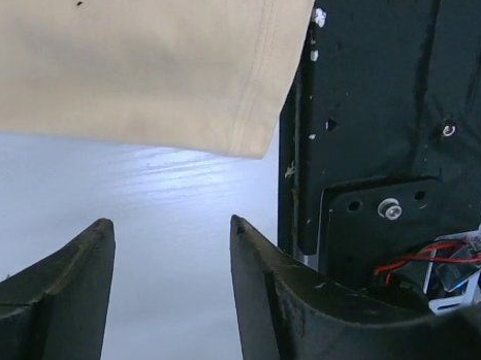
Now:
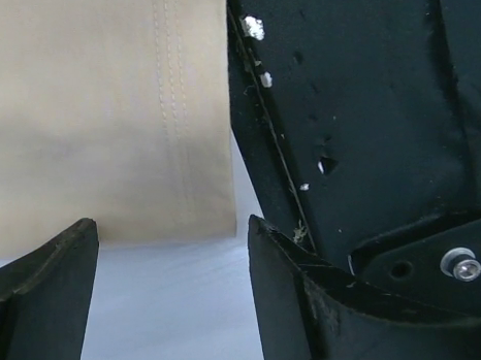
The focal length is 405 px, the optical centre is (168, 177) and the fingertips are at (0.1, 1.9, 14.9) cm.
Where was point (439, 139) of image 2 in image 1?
[402, 125]
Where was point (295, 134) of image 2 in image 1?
[319, 98]
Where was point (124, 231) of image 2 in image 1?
[190, 138]
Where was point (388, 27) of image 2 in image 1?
[399, 43]
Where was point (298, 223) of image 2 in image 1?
[291, 163]
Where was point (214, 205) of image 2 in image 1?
[258, 133]
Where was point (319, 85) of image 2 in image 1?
[345, 68]
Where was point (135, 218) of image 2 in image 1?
[200, 131]
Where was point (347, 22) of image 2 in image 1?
[376, 31]
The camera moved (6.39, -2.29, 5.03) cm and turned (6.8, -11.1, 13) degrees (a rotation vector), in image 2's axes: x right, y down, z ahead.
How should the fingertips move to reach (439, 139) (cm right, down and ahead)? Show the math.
Same point in image 1: (402, 125)
Lens distortion: small
Without the rotation = (402, 125) rotated by (-6.8, 11.1, -13) degrees = (500, 102)
Parallax in x = 500 - 439 = 61 px
Pixels from centre = 500 - 168 = 332 px
Depth = (focal length * move right - pixels from centre * move ahead) / parallax = (405 * 6.39 - 332 * 5.03) / 61 = (2587.95 - 1669.96) / 61 = 917.99 / 61 = 15.0 cm
Right of the camera = (x - centre x) * depth / focal length = (439 - 168) * 15.0 / 405 = 10.0 cm
Down from the camera = (y - centre y) * depth / focal length = (139 - 177) * 15.0 / 405 = -1.4 cm
From the fingertips = (right, down, depth) - fingertips = (10.0, -1.4, 15.0) - (0.1, 1.9, 14.9) = (9.9, -3.3, 0.1) cm
If I closed now, would that point be between the fingertips? no
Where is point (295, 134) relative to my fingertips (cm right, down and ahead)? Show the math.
Same point in image 1: (319, 98)
Lens distortion: small
Without the rotation = (319, 98) rotated by (-6.8, 11.1, -13) degrees = (393, 99)
Parallax in x = 393 - 295 = 98 px
Pixels from centre = 393 - 168 = 225 px
Depth = (focal length * move right - pixels from centre * move ahead) / parallax = (405 * 6.39 - 225 * 5.03) / 98 = (2587.95 - 1131.75) / 98 = 1456.2 / 98 = 14.9 cm
Right of the camera = (x - centre x) * depth / focal length = (295 - 168) * 14.9 / 405 = 4.7 cm
Down from the camera = (y - centre y) * depth / focal length = (134 - 177) * 14.9 / 405 = -1.6 cm
From the fingertips = (right, down, depth) - fingertips = (4.7, -1.6, 14.9) - (0.1, 1.9, 14.9) = (4.6, -3.5, 0.0) cm
If I closed now, would that point be between the fingertips? no
